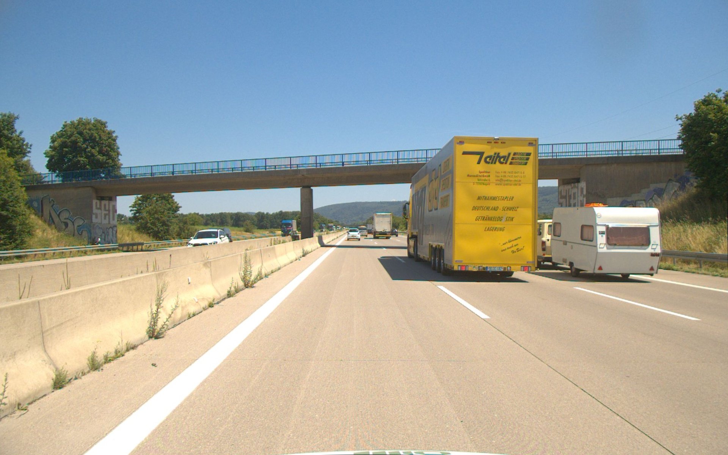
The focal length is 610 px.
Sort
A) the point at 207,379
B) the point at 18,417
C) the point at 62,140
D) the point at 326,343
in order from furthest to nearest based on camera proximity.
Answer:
the point at 62,140, the point at 326,343, the point at 207,379, the point at 18,417

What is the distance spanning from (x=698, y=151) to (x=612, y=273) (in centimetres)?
2256

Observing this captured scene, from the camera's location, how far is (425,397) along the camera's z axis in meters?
5.60

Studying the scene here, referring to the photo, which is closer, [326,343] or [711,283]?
[326,343]

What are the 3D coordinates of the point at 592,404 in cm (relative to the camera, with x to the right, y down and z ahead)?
(195, 151, 537)

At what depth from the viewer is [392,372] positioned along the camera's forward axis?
6.48 m

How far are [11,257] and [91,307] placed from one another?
4512 cm

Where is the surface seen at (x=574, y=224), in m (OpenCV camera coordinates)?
(6.87, 0.03, 20.58)

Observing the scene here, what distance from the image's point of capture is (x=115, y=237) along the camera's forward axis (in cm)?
6448

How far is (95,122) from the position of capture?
7109 cm

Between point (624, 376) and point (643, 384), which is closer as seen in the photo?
point (643, 384)

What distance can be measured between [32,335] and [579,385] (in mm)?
5227

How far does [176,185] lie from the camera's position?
188 ft

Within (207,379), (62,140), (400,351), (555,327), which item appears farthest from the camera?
(62,140)

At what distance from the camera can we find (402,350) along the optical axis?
7706mm

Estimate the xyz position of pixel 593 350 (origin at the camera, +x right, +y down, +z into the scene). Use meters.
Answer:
(2.85, 1.54, 7.81)

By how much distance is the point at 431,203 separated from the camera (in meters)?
23.7

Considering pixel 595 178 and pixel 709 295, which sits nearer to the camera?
pixel 709 295

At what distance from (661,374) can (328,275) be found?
45.3 feet

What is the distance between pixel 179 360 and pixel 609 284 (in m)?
13.5

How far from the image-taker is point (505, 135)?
17.1 meters

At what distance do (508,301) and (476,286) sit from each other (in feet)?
10.7

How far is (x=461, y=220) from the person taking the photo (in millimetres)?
17009
